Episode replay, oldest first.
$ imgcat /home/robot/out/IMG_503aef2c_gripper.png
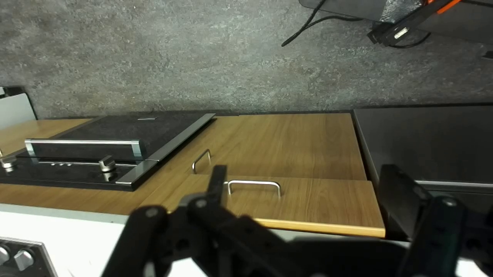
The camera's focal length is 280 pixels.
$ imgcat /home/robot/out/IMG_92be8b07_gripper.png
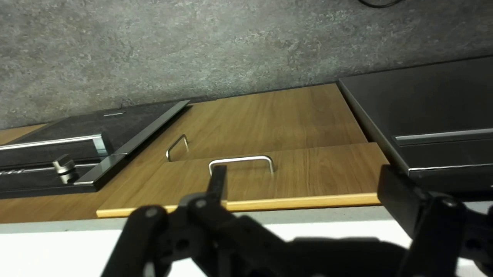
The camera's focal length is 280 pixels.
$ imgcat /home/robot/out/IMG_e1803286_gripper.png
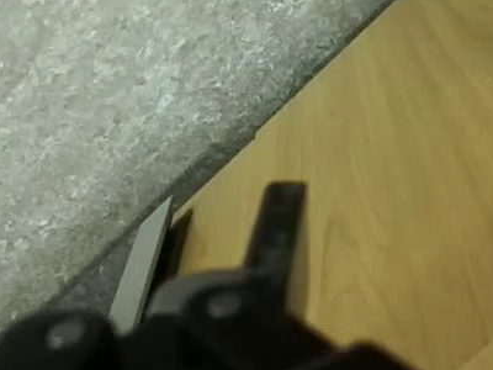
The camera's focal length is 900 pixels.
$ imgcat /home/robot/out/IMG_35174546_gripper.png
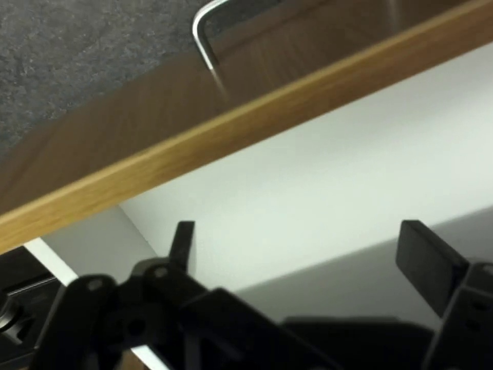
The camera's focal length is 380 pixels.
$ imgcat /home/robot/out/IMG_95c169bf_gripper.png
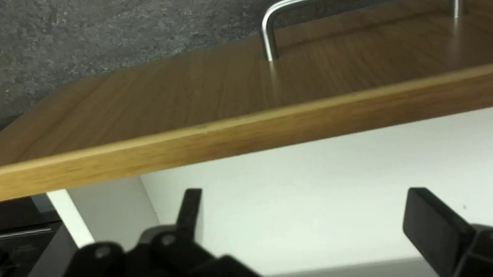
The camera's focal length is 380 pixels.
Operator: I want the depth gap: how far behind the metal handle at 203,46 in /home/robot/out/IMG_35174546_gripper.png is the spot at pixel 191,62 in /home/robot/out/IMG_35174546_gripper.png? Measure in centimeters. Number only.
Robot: 3.7
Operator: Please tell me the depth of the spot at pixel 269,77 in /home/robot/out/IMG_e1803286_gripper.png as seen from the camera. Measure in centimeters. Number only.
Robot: 99.9
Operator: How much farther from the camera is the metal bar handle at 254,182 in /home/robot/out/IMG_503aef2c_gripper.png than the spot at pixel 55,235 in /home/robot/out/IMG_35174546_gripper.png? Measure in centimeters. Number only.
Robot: 32.7
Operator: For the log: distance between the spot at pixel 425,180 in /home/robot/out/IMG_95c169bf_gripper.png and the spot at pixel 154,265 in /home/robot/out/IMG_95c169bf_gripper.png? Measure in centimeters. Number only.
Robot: 28.4
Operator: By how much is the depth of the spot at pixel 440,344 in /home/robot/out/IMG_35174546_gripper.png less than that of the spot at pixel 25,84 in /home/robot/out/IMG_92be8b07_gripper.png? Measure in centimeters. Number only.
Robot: 128.0
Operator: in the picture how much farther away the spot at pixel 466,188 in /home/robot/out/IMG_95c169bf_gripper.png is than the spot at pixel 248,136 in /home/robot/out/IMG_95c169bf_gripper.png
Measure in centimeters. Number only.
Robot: 16.7
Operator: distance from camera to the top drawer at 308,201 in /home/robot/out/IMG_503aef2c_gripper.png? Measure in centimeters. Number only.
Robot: 53.4
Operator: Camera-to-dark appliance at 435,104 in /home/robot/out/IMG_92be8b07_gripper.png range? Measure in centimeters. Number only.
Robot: 59.1
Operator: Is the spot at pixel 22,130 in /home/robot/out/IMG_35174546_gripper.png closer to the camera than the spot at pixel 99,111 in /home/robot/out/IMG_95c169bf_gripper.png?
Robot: no
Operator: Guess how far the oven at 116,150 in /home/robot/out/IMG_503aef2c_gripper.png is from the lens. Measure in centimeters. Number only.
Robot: 85.6
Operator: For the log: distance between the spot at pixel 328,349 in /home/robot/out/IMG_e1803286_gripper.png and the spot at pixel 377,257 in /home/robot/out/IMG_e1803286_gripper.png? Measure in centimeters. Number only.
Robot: 42.3
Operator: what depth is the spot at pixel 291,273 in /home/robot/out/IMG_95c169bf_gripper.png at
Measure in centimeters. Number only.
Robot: 37.5
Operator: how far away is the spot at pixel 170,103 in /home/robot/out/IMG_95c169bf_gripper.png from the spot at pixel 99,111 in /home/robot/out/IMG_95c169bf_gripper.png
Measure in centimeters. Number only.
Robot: 5.1
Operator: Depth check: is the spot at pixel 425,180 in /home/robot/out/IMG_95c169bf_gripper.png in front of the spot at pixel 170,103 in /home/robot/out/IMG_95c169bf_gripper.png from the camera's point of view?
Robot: no
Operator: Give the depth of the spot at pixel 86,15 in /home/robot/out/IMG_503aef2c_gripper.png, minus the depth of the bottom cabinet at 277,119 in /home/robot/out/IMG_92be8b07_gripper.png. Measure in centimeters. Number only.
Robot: 58.5
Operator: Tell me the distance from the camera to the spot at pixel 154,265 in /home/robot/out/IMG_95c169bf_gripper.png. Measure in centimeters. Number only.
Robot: 10.9
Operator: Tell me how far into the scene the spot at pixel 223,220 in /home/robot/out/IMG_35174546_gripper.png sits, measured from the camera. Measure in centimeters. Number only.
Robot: 34.5
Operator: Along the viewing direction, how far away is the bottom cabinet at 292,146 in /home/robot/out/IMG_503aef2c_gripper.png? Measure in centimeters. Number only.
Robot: 85.7
